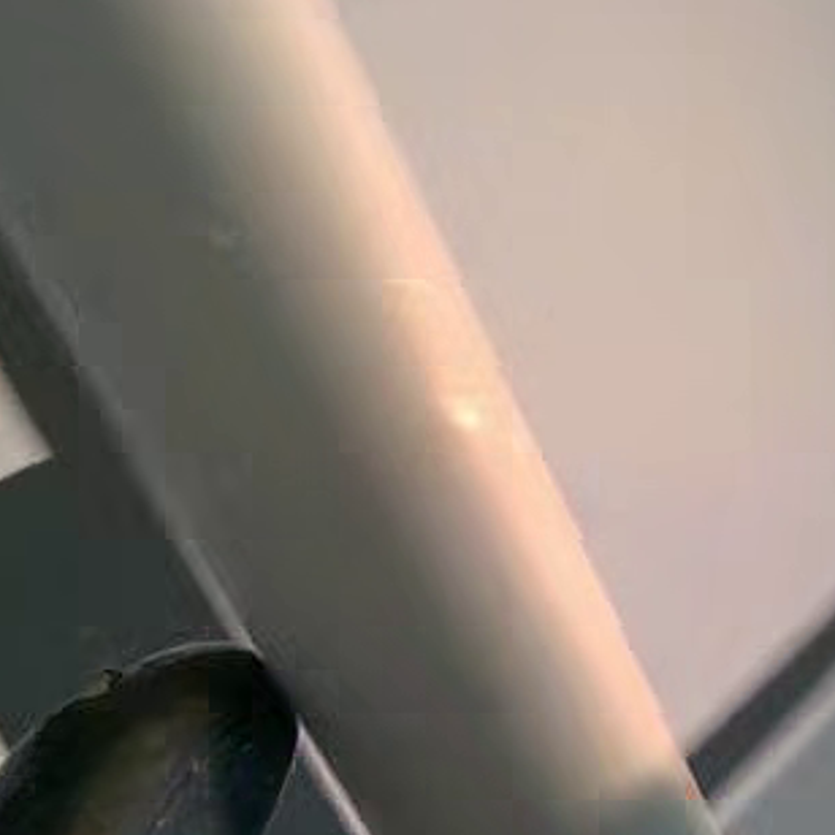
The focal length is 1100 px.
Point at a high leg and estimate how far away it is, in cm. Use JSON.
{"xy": [429, 478], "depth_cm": 7.9}
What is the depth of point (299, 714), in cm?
8.9
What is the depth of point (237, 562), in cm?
8.4
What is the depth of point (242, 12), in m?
0.069
